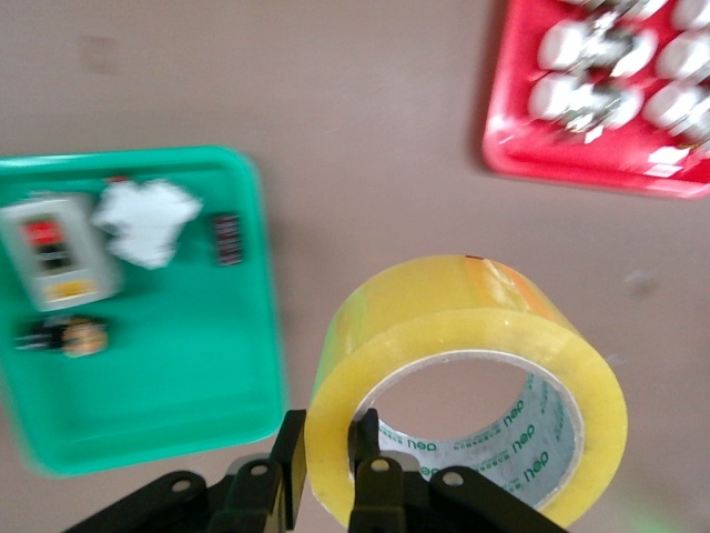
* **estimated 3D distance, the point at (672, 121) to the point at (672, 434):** 50.6 cm
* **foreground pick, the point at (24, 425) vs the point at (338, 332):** the point at (338, 332)
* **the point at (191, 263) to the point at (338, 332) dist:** 33.6 cm
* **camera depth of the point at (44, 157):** 37.8 cm
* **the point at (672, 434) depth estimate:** 69.3 cm
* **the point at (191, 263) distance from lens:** 45.0 cm
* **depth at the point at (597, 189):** 52.5 cm
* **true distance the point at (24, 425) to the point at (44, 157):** 27.6 cm
